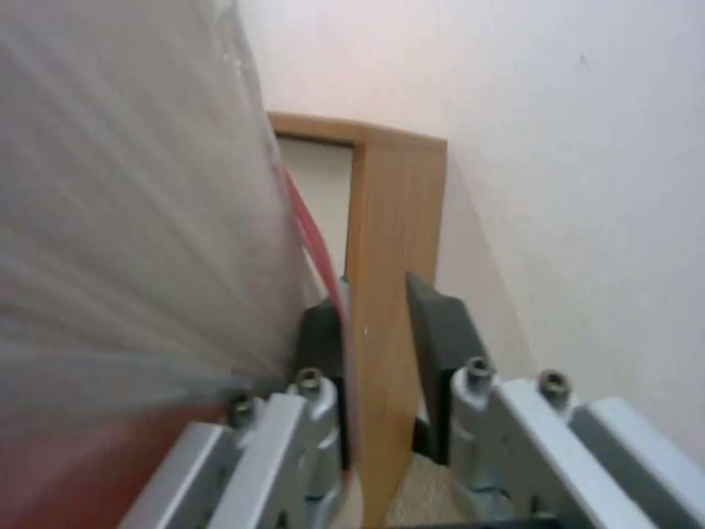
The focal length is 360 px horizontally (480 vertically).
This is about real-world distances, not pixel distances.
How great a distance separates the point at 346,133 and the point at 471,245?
1.234 ft

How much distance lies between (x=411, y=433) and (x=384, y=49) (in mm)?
544

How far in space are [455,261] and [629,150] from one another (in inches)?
10.81

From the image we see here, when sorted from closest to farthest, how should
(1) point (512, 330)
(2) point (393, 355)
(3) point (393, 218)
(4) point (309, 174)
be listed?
(4) point (309, 174) < (3) point (393, 218) < (2) point (393, 355) < (1) point (512, 330)

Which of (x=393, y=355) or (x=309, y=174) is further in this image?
(x=393, y=355)

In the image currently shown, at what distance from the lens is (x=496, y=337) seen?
2.041 ft

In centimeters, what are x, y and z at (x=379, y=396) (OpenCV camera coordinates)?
(3.4, 13.0, 47.7)

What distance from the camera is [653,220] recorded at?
495 millimetres

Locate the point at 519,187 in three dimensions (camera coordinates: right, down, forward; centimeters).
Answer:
(26.6, -9.4, 57.0)

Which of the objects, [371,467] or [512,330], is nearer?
[371,467]

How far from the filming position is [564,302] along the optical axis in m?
0.56

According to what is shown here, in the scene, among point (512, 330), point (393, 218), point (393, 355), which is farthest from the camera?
point (512, 330)

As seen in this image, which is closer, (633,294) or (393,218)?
(393,218)

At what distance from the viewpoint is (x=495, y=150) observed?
1.897 ft

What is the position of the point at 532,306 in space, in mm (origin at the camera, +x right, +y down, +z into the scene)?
(296, 49, 586)

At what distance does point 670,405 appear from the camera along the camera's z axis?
0.52 m

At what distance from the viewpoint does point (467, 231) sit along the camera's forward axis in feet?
2.03

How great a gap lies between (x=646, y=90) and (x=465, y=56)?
0.821 ft

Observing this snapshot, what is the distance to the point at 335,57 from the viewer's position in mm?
684

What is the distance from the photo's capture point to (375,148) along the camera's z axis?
0.34 metres

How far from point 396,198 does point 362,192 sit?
0.09 metres

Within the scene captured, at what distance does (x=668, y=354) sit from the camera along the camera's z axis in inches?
20.05

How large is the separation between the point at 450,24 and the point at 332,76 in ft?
0.76
